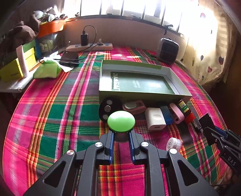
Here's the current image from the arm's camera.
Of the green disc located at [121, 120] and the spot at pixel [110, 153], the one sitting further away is the green disc located at [121, 120].
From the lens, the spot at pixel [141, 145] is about 7 cm away.
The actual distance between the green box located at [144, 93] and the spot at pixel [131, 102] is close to 3 cm.
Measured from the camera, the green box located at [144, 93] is 17 cm away.
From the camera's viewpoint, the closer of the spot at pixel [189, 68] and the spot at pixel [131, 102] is the spot at pixel [131, 102].
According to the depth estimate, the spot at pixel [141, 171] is 11 cm from the camera.
